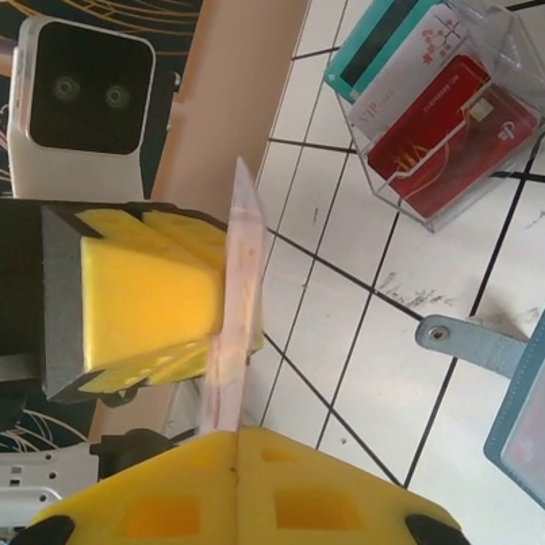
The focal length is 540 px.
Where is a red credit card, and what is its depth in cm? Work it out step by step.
Position in the image: (467, 114)
Opposite edges: (402, 196), (500, 88)
Apparent span = √((500 - 402)² + (196 - 88)²) = 146 px
Actual span ≈ 8.3 cm
Distance = focal length · actual span / apparent span = 540 · 8.3 / 146 = 30.7 cm
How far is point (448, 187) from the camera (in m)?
0.323
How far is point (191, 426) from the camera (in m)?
0.712
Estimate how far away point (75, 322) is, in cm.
13.6
